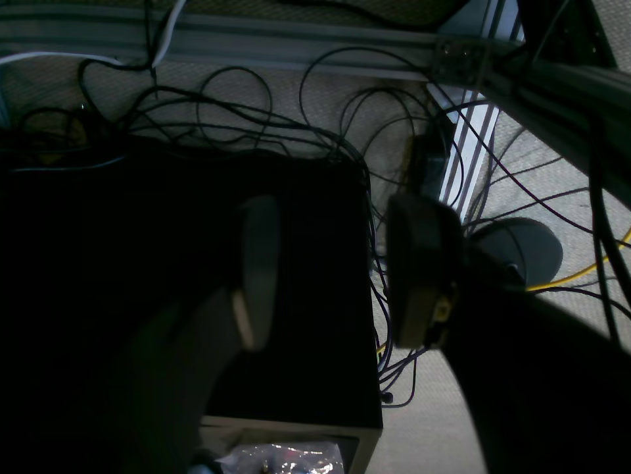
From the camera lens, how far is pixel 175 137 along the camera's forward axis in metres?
0.665

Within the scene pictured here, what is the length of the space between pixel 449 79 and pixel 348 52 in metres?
0.150

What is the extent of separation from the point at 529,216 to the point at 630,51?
30.8 centimetres

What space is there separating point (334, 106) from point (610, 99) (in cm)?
42.1

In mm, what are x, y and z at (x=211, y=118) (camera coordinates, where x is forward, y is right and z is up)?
(642, -179, 208)

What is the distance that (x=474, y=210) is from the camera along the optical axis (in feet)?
2.185

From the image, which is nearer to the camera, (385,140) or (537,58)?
(537,58)

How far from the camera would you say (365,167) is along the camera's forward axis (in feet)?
2.136

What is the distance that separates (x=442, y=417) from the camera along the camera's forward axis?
1.080 meters

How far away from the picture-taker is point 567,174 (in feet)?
2.031

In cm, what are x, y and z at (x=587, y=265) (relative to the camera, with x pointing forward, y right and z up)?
(71.7, 58.2, -6.1)

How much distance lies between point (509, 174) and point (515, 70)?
0.318 m

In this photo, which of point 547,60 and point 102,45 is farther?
point 102,45

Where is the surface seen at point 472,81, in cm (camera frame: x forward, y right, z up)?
(47.8, 21.7, 21.4)

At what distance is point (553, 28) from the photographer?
0.307m

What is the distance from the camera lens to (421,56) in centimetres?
50.0

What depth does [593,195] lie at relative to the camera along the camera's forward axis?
231 millimetres

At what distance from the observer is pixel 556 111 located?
0.951ft

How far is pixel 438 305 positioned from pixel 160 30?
0.588 metres

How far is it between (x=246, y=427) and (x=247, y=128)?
0.509 metres

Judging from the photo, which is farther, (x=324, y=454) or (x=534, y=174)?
(x=534, y=174)
